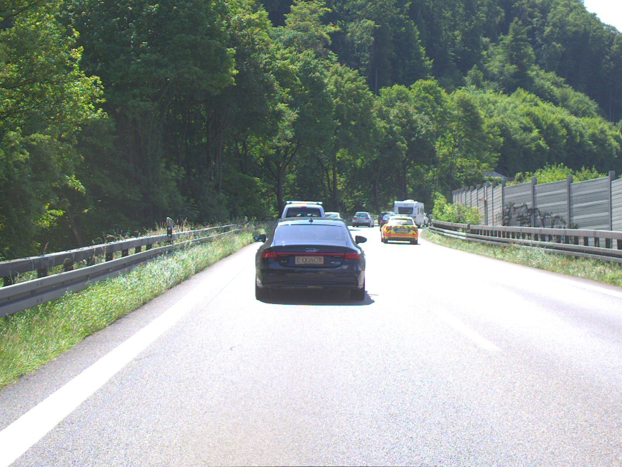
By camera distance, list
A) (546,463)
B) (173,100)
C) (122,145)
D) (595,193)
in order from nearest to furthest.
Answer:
(546,463) → (595,193) → (122,145) → (173,100)

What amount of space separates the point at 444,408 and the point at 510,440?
1.39 metres

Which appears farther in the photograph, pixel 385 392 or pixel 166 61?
pixel 166 61

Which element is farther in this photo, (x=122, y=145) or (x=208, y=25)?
(x=208, y=25)

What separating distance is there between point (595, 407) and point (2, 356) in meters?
5.09

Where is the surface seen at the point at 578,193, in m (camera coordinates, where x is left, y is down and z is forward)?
(-11.64, -1.71, 57.84)

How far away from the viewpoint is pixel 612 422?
9.94m

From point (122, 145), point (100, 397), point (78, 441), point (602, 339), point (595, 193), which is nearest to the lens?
point (78, 441)

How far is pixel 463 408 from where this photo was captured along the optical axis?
10569 millimetres

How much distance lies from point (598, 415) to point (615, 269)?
21.6 m

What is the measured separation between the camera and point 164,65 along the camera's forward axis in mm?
68265

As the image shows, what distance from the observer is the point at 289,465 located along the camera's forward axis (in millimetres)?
8149

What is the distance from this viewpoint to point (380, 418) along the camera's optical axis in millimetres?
10020

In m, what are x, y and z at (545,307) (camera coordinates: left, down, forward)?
(-3.94, 1.23, 22.43)

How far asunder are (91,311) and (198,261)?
498 inches

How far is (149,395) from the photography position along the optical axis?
11.1 meters

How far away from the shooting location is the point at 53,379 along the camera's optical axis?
39.9ft

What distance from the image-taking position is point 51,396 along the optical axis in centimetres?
1101

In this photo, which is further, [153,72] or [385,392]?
[153,72]

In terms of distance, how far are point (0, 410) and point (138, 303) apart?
914 centimetres

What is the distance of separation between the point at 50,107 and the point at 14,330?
18418 millimetres

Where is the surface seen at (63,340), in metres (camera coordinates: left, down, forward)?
(2.58, 1.11, 13.88)

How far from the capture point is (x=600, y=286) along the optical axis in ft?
94.3
